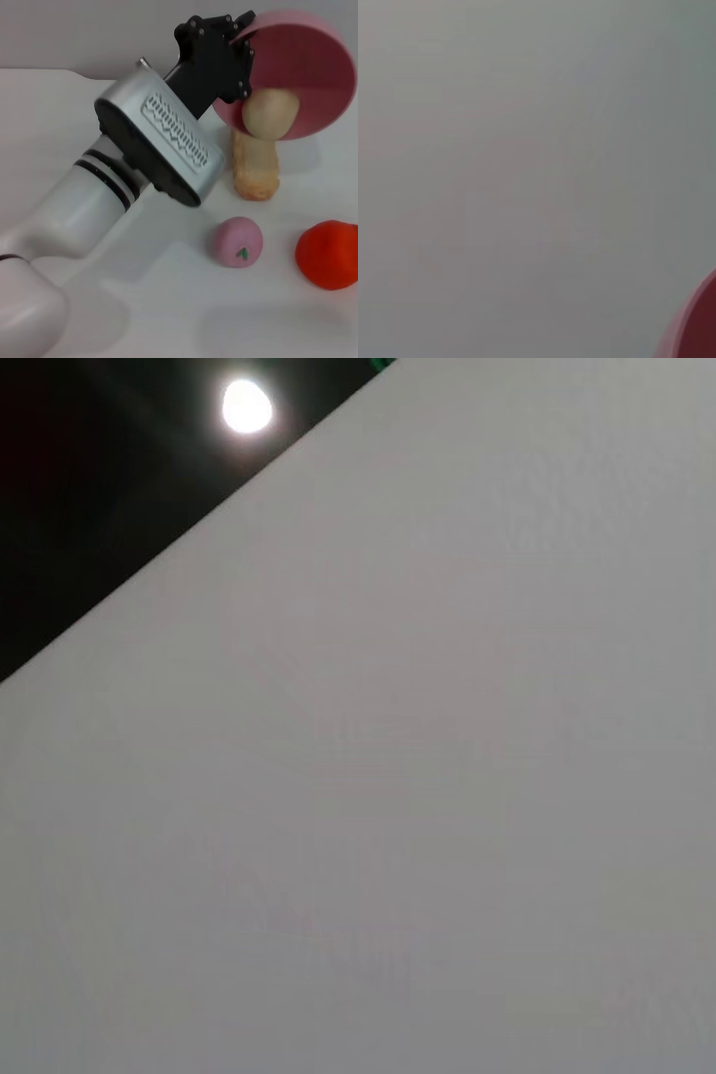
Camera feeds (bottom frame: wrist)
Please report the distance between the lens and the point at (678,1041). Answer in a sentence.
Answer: Looking through the camera, the point at (678,1041) is about 520 mm away.
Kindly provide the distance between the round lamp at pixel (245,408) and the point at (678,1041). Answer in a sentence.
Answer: Measured in 3D, the distance from the round lamp at pixel (245,408) to the point at (678,1041) is 2994 mm.
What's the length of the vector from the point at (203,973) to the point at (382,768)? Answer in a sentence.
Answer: Measured in 3D, the distance from the point at (203,973) to the point at (382,768) is 228 mm.
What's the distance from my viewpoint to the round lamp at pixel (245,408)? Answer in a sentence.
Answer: The camera depth at the round lamp at pixel (245,408) is 3172 mm.
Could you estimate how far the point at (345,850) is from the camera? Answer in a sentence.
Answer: Seen from the camera, the point at (345,850) lies at a depth of 734 mm.
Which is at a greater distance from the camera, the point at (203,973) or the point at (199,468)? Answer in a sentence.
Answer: Between the point at (203,973) and the point at (199,468), the more distant from the lens is the point at (199,468).
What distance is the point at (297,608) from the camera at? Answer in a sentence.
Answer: The range from the camera to the point at (297,608) is 978 mm.
